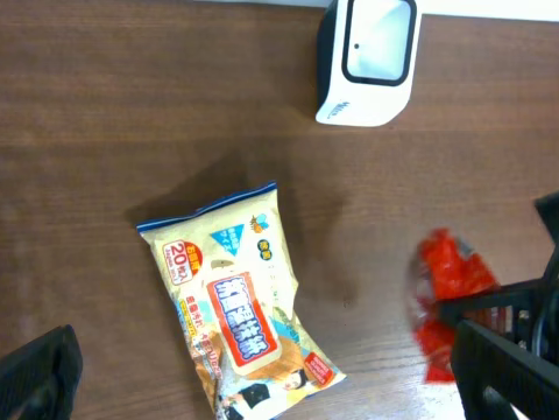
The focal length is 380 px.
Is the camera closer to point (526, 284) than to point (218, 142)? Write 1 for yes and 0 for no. 1
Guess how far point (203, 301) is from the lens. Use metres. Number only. 0.347
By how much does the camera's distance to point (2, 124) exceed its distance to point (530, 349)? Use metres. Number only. 0.096
